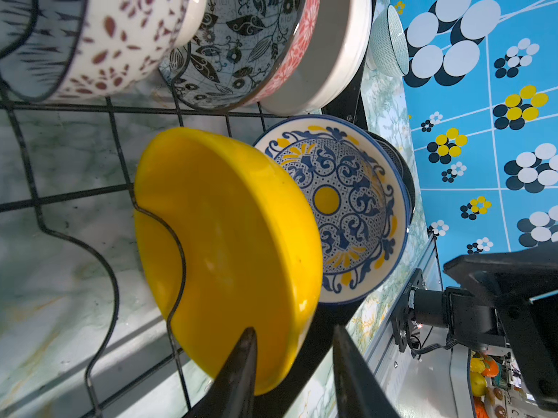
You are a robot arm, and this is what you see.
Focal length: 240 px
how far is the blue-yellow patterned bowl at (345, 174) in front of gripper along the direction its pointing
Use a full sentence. The gripper's remaining advance to be level with the blue-yellow patterned bowl at (345, 174) is 119mm.
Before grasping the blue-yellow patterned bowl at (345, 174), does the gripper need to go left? No.
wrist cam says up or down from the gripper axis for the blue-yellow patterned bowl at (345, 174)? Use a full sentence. Aiming the end effector at the blue-yellow patterned bowl at (345, 174) requires, in the camera image, a move up.
